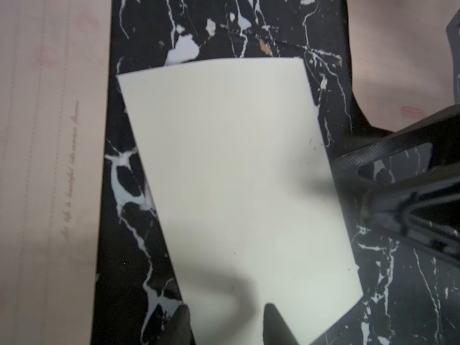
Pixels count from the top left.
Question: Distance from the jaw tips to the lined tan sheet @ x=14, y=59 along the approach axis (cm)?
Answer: Approx. 3.0cm.

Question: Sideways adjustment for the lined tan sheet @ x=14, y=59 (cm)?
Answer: Left by 7.8cm.

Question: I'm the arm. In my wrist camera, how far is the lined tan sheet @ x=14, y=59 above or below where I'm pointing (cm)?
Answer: Up by 9.2cm.

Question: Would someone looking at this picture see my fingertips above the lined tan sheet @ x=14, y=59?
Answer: No.

